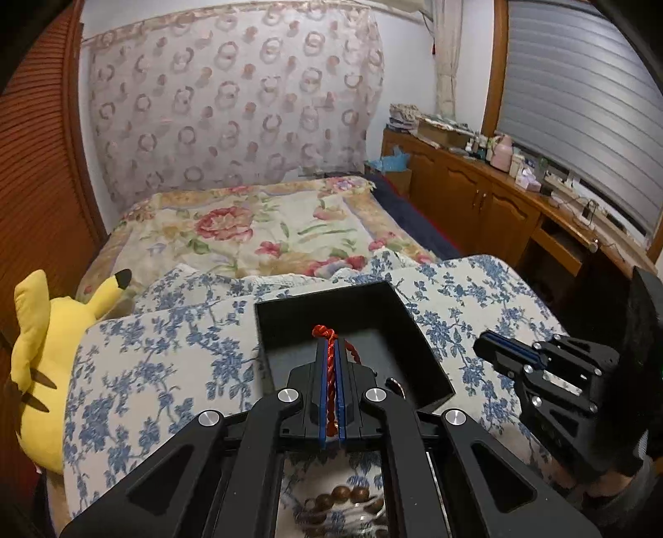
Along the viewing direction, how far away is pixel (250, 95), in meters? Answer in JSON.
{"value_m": 1.410}
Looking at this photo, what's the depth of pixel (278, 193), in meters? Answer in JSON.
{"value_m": 1.195}
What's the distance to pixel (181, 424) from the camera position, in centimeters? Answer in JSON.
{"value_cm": 17.3}
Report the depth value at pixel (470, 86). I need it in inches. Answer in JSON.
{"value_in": 52.1}
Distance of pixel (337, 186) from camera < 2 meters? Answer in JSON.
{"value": true}
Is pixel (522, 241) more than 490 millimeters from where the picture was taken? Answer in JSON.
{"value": true}
